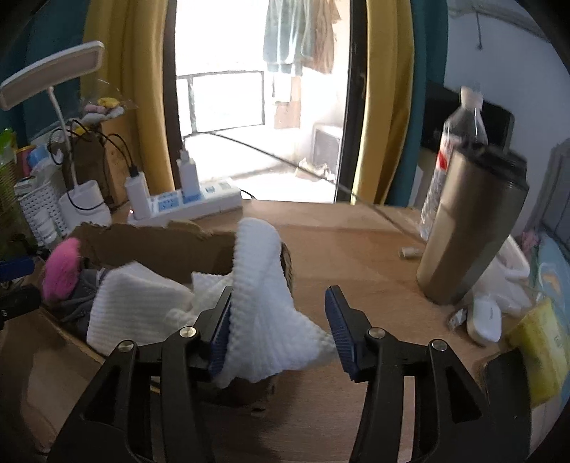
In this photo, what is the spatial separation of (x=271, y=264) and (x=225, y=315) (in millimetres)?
43

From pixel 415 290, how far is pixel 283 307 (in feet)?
0.59

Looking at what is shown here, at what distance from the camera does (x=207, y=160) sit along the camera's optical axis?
1.84m

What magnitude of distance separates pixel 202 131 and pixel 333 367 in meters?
2.00

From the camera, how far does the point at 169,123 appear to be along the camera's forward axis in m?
0.54

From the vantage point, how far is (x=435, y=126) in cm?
103.1

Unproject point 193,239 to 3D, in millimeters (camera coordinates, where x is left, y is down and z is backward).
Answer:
(76, 5, -180)

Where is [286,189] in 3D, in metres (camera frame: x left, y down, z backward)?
(-0.040, -0.390, -1.940)

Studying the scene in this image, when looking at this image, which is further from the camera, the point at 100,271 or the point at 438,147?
the point at 438,147

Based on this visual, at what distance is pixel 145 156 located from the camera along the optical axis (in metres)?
0.41

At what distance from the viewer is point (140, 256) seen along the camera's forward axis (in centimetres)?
20.0

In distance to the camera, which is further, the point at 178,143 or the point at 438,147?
the point at 438,147

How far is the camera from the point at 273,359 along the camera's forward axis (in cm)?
9.1

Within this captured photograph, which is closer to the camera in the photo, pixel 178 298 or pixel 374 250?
pixel 178 298

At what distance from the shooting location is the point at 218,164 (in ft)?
6.20

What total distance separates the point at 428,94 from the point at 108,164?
1489 mm

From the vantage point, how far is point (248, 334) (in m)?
0.09

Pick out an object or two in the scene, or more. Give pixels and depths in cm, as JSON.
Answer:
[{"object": "box", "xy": [160, 249], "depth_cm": 19.0}, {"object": "steel tumbler", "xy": [470, 227], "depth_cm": 13.5}, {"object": "white cloth", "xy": [256, 270], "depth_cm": 11.1}]
